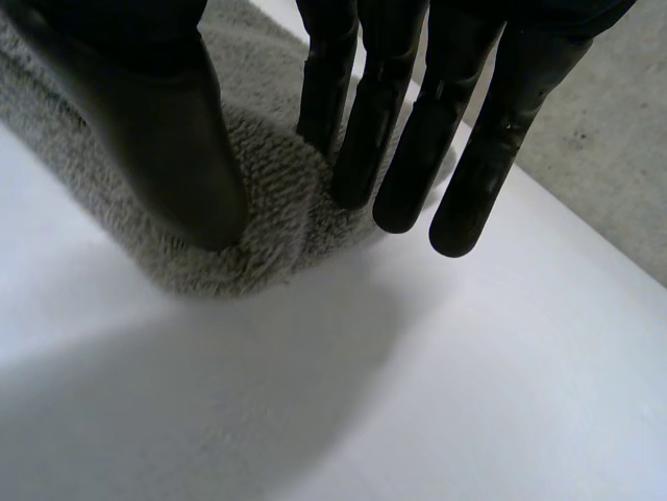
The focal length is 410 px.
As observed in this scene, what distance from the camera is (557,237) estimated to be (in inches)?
17.83

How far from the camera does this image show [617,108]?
500mm

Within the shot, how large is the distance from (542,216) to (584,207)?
0.370 feet

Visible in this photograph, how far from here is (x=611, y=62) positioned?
1.621 ft

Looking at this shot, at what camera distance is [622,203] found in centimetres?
51.6

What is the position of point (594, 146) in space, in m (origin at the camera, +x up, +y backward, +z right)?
(0.129, -0.522, 0.340)

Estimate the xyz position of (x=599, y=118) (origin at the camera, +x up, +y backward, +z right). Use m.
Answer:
(0.162, -0.513, 0.340)

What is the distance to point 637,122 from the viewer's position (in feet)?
1.612

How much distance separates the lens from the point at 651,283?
492 mm

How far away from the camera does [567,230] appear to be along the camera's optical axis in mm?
486

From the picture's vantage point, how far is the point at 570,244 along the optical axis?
458 mm

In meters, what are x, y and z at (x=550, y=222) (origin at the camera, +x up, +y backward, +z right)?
(0.028, -0.476, 0.257)

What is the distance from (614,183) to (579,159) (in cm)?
5.1

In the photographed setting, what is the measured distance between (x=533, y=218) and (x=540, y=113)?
0.608ft

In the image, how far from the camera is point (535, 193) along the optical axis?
20.68 inches

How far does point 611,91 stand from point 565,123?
0.059m
